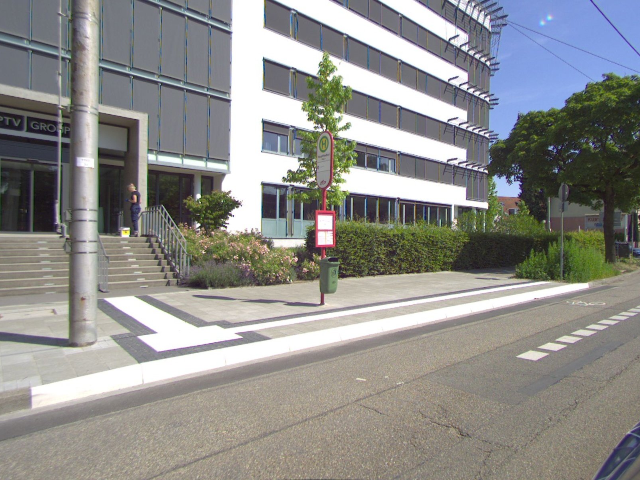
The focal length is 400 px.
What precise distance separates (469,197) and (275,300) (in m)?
28.2

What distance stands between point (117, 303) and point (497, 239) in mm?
17591

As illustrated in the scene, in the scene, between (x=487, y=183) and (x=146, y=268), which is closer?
(x=146, y=268)

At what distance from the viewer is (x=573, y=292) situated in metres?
12.0

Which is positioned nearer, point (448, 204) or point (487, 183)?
point (448, 204)

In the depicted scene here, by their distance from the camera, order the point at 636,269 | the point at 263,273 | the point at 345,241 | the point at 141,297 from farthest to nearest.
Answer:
the point at 636,269 > the point at 345,241 > the point at 263,273 > the point at 141,297

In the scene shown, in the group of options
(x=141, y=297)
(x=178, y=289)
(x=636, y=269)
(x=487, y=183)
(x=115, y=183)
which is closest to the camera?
(x=141, y=297)

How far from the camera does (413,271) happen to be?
1564 centimetres

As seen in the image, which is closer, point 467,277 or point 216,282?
point 216,282

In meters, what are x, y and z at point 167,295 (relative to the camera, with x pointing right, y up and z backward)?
(-3.46, -1.20, -9.03)

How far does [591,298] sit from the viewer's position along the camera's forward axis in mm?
10304

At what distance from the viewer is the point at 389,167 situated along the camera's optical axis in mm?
26975

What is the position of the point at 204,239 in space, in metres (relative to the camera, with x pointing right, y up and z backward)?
(-3.52, 0.01, -12.11)

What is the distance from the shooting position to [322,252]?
12.6 meters

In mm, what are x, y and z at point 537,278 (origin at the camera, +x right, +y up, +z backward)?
(7716, -1321, -14086)

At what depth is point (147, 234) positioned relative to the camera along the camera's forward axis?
11.9 meters

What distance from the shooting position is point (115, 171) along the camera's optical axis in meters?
14.4

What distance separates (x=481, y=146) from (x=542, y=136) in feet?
49.8

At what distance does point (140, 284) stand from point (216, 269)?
206 cm

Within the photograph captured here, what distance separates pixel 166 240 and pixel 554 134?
55.4ft

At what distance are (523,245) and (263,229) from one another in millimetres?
14067

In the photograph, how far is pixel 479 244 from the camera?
735 inches

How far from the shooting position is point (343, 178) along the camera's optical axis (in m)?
23.9
